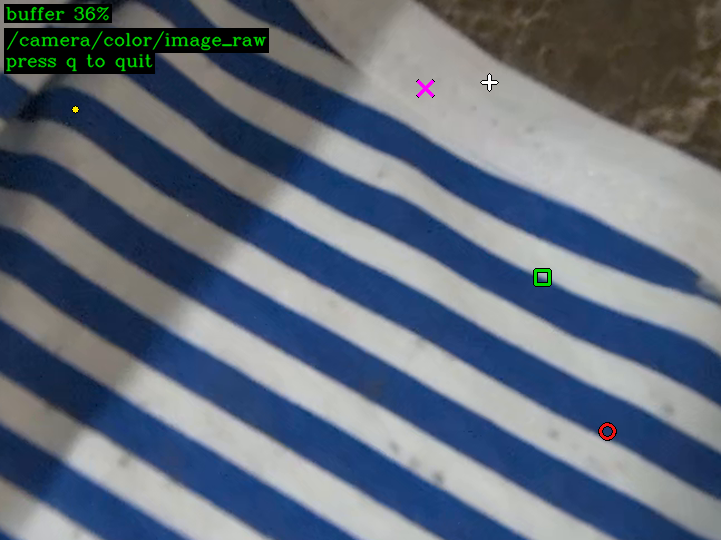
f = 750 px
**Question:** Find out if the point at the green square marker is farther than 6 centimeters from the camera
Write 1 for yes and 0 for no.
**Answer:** 1

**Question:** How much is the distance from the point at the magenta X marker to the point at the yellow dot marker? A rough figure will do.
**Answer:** I get 5 centimeters.

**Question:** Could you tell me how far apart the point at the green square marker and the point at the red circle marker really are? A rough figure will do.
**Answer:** Approximately 2 centimeters.

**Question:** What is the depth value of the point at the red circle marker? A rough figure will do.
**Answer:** Roughly 9 centimeters.

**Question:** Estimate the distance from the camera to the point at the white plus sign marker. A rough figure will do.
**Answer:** Maybe 10 centimeters.

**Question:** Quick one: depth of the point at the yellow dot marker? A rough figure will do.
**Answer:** The depth is 9 centimeters.

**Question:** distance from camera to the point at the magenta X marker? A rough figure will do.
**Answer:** It's 10 centimeters away.

